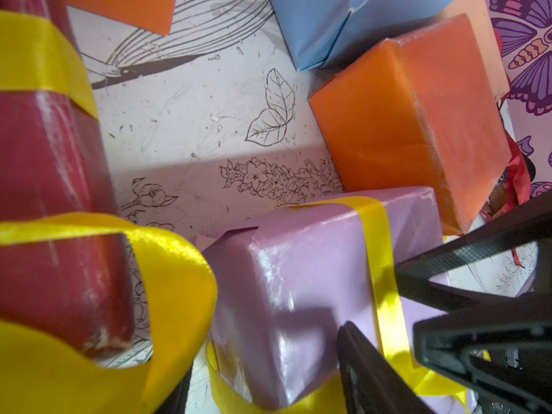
The distance between the lens and the point at <129, 50> is 13.4cm.
The image puts the point at <278, 138> at a depth of 18.5cm.
Of the point at <283, 146> and the point at <313, 336>, the more remote from the camera is the point at <283, 146>.
Comparing the point at <479, 258> with the point at <303, 176>, the nearer to the camera is the point at <479, 258>.
The point at <448, 43> has a depth from the camera of 17.5cm.
In the real scene, the point at <479, 258> and the point at <278, 138> are separated by 13.8cm, point to point.
